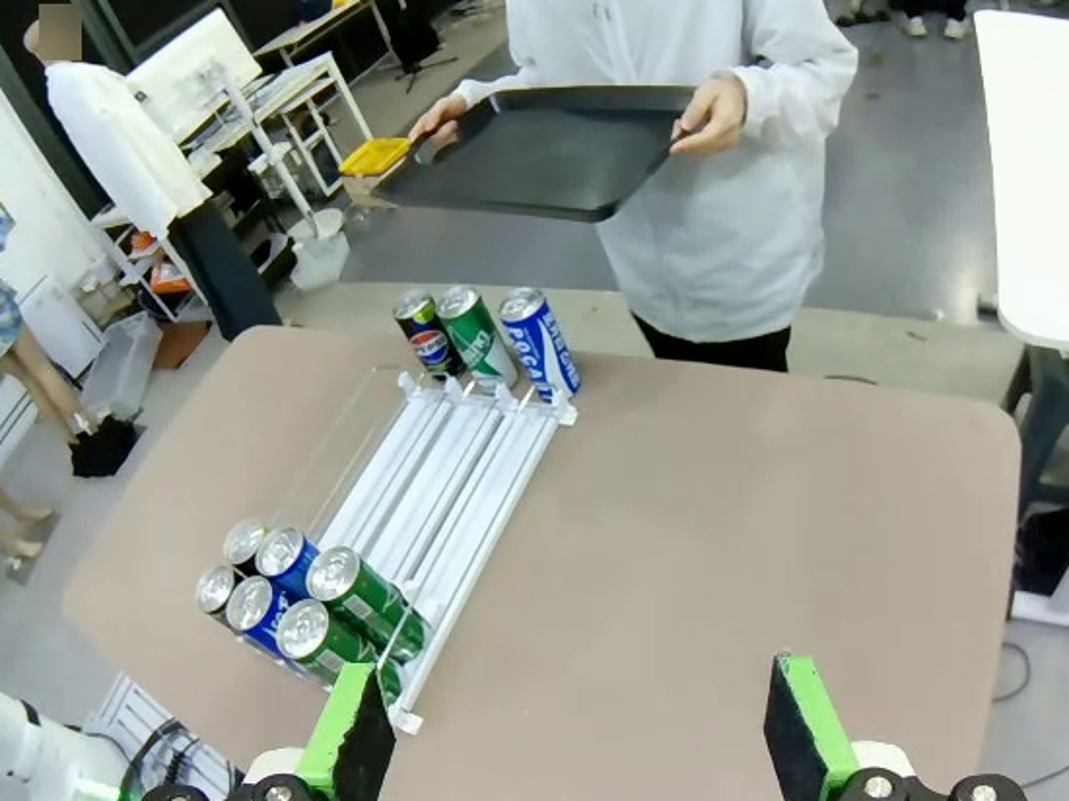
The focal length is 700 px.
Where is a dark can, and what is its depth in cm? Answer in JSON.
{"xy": [418, 308], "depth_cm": 78.6}
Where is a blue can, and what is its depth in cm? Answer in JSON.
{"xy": [284, 558], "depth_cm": 56.7}
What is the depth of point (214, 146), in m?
2.433
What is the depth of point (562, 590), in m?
0.642
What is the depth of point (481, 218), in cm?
289.4
